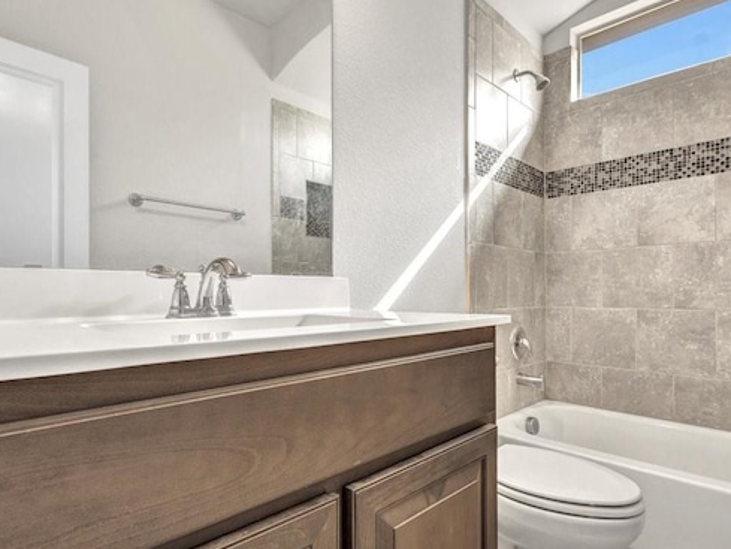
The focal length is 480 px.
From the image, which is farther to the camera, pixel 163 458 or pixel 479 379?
pixel 479 379

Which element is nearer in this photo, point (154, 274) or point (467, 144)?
point (154, 274)

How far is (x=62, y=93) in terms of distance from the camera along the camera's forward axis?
0.99 meters

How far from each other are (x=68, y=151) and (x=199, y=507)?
805mm

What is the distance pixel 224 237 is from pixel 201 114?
31cm

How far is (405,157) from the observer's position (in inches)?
69.8

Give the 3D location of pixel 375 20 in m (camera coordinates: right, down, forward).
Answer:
(0.03, -0.86, 1.67)

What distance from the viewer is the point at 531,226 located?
2.49m

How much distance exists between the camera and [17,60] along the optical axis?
0.94m

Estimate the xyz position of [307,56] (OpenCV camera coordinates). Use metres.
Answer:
(-0.18, -0.65, 1.45)

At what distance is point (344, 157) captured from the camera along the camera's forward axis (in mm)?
1536

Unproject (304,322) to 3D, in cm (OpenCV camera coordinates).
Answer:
(-16, 12, 121)

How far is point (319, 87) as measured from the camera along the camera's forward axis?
4.81 feet

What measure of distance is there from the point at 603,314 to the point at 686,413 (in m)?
0.55

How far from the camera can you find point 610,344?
238 cm

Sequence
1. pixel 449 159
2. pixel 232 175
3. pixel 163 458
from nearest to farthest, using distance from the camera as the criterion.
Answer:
pixel 163 458 → pixel 232 175 → pixel 449 159

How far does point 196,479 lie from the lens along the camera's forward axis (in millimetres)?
537

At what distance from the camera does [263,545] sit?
60cm

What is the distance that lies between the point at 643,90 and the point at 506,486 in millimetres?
1976

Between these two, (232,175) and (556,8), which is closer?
(232,175)

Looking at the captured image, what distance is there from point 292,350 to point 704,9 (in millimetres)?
2670

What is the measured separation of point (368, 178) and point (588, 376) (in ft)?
5.31

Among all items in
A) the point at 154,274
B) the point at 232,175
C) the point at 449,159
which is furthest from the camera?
the point at 449,159
